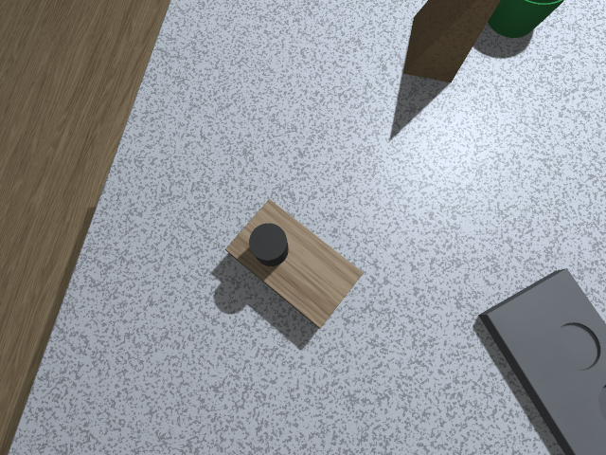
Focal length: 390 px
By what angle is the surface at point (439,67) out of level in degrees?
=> 90 degrees.
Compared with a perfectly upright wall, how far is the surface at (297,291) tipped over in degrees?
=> 90 degrees.
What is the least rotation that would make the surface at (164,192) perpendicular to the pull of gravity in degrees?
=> 0 degrees.
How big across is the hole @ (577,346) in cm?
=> 3.5 cm.
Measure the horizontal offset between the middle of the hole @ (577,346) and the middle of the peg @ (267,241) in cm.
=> 24.8 cm.
